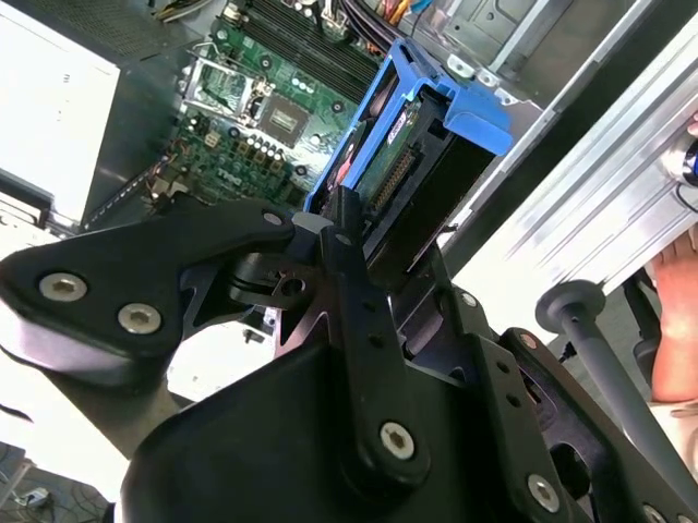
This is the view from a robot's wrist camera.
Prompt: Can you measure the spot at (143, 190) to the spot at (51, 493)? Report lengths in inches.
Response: around 119.3 inches

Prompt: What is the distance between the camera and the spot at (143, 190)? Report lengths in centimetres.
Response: around 42.5 centimetres

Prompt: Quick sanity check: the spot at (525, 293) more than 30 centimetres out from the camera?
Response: yep

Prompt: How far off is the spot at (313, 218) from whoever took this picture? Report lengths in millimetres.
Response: around 127 millimetres

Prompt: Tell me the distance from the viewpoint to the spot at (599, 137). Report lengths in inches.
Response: around 16.5 inches

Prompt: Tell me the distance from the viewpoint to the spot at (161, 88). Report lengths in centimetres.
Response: around 34.7 centimetres

